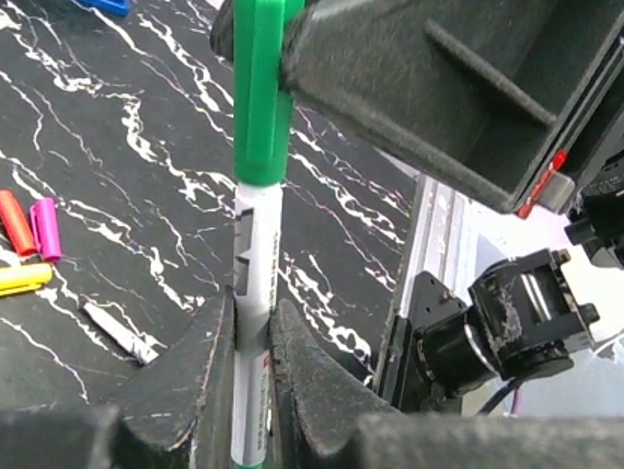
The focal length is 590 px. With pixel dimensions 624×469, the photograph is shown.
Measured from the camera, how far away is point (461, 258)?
2.228 ft

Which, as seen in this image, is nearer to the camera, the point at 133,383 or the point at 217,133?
the point at 133,383

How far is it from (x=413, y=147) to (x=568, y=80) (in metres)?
0.049

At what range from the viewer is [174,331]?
1.260ft

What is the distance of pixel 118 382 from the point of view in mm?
339

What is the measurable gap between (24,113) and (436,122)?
0.348 metres

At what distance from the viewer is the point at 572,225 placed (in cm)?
29.6

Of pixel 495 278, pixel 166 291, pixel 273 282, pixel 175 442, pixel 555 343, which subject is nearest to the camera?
pixel 175 442

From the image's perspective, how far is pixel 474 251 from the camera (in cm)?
70.7

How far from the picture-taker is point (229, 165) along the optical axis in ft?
1.666

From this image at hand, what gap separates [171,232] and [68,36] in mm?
187

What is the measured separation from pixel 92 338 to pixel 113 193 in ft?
0.371

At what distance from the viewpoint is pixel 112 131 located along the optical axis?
1.441 feet

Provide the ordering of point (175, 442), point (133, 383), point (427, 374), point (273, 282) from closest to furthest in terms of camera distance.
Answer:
point (175, 442) < point (133, 383) < point (273, 282) < point (427, 374)

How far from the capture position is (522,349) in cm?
44.1

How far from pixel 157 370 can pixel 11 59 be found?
39.9 centimetres

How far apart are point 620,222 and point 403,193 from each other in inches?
16.16

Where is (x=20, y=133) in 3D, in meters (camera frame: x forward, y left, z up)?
(0.384, 0.197, 0.068)

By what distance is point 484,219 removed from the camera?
769 millimetres

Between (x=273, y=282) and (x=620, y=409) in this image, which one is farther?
(x=620, y=409)

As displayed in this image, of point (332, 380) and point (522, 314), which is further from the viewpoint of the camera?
point (522, 314)

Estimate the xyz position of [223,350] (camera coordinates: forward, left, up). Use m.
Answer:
(0.112, 0.017, -0.022)

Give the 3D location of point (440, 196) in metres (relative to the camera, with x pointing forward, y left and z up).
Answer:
(0.720, -0.152, 0.045)
